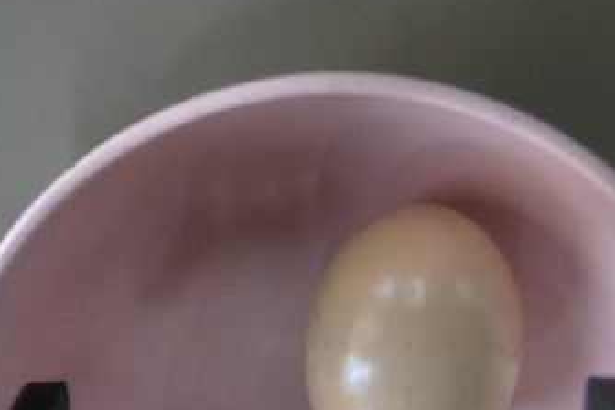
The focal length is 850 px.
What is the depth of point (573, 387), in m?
0.172
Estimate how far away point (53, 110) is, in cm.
18.8
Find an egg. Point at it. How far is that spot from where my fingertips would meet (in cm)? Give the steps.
Where the fingertips would meet: at (321, 400), depth ≈ 16.0 cm
Egg: at (416, 326), depth ≈ 16.0 cm
Forward = object depth − fingertip depth = 16.0 − 16.0 = 0.0 cm
Right of the fingertips ≈ 1.8 cm
Down from the fingertips ≈ -1.4 cm
Distance = √(forward² + right² + down²) = √(0.0² + 1.8² + (-1.4)²) = 2.3 cm
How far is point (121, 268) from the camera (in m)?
0.171
